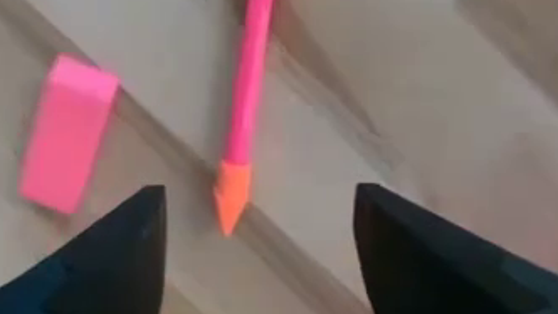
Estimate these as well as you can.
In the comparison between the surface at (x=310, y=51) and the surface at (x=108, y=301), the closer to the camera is the surface at (x=108, y=301).
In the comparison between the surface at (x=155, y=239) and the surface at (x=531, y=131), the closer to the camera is the surface at (x=155, y=239).
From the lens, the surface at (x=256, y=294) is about 196 mm away.
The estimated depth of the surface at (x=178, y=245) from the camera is 190 mm.
